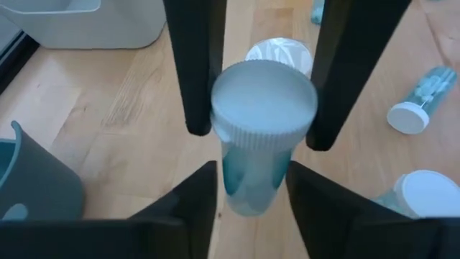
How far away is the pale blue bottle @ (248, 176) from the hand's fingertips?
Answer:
Distance is 37 mm.
